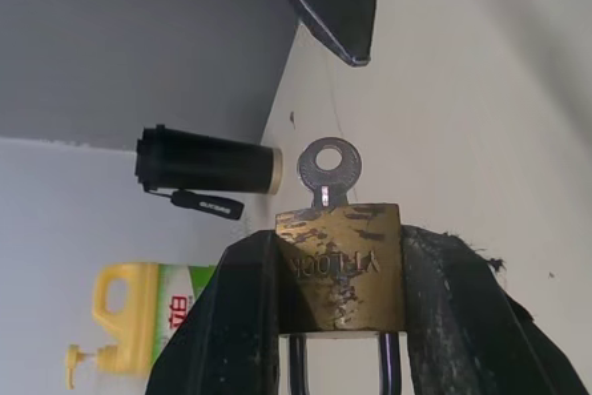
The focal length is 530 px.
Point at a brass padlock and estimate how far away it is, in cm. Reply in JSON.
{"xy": [339, 245], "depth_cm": 9.5}
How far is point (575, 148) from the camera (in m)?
0.233
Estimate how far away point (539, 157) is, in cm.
25.5
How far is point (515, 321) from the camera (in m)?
0.068
